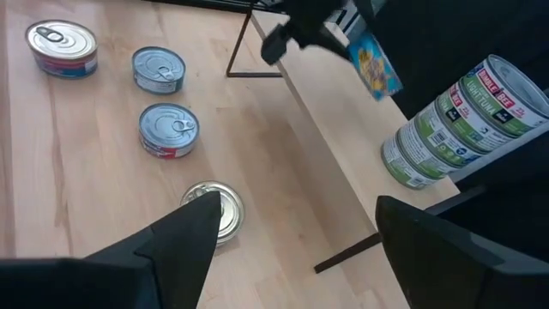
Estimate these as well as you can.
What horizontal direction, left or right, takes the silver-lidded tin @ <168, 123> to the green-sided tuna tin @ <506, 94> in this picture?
Right
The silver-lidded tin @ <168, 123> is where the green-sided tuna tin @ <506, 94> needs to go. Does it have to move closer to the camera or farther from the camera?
Farther
